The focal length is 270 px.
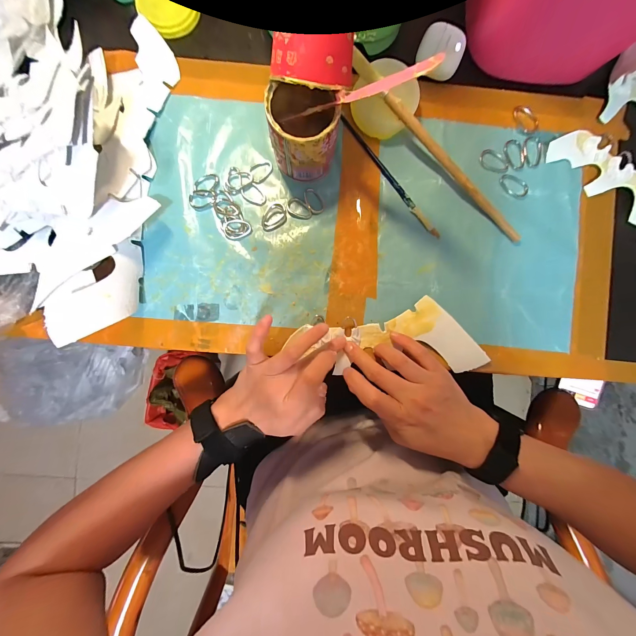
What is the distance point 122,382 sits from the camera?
96.1 cm

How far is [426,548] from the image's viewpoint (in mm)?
189

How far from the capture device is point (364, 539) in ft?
0.626

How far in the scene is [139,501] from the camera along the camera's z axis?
246 mm

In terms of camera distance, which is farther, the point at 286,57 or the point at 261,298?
the point at 261,298

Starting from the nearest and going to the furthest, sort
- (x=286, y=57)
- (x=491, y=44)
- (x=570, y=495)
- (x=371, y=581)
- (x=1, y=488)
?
1. (x=371, y=581)
2. (x=286, y=57)
3. (x=570, y=495)
4. (x=491, y=44)
5. (x=1, y=488)

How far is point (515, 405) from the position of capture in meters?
0.449

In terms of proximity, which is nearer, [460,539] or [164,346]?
[460,539]

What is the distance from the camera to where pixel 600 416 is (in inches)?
35.03

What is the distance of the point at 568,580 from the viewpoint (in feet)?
0.565

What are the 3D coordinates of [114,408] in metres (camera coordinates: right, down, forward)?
(-0.740, 0.330, 0.979)

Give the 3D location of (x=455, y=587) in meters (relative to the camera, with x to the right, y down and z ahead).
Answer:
(0.088, 0.171, 0.171)

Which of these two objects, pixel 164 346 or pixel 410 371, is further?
pixel 164 346

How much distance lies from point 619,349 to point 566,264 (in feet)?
0.721

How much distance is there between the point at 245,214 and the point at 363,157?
0.145 m

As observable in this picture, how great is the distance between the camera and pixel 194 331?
29.3 cm

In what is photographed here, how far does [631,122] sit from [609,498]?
0.403m

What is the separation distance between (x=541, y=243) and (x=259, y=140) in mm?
334

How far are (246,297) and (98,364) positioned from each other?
0.905m

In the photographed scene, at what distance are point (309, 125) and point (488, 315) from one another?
0.276 metres

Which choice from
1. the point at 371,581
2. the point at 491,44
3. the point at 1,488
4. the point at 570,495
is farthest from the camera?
the point at 1,488

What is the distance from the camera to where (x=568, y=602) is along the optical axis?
0.159 metres

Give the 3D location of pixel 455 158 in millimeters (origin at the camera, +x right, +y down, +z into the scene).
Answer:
(155, -180, 304)
